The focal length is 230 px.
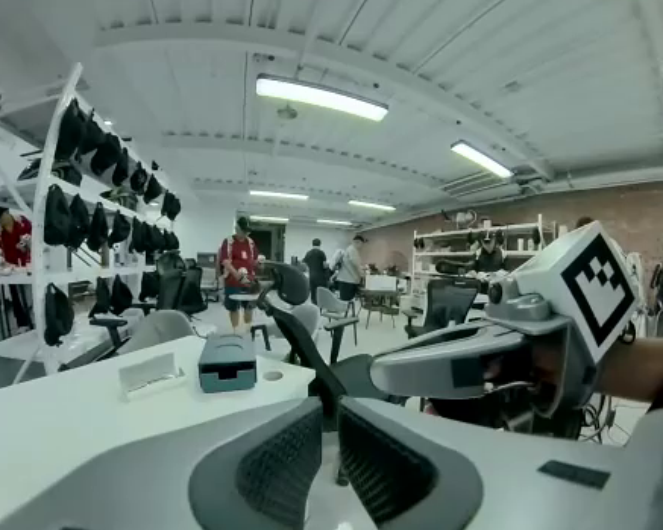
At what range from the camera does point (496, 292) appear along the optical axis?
167mm

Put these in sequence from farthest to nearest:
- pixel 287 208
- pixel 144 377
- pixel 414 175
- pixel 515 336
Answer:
pixel 287 208
pixel 414 175
pixel 144 377
pixel 515 336

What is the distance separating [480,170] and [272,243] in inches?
169.71

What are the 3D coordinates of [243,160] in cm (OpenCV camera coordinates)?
(-155.5, -189.3, 379.6)

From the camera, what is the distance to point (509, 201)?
3670mm

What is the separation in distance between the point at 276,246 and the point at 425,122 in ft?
11.76

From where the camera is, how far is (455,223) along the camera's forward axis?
4454 mm

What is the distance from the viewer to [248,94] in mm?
2184

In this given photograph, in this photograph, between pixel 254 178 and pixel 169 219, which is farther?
pixel 254 178

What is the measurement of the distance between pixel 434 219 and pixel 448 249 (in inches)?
28.97

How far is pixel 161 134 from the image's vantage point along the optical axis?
8.924ft

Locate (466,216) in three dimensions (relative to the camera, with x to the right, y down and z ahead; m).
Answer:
(2.670, -0.995, 4.177)

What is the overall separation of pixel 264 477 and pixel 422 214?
5.26 meters

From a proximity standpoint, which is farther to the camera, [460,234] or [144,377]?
[460,234]

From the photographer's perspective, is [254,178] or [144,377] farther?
[254,178]

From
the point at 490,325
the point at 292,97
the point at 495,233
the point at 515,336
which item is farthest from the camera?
the point at 495,233

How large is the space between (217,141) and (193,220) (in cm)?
217.4

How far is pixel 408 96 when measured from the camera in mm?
2047

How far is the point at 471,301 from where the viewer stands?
194.8 cm

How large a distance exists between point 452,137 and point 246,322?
151.06 inches

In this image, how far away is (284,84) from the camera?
1626mm

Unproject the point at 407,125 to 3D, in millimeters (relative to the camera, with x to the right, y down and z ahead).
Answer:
(988, -1840, 2718)

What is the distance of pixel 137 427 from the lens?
309 mm
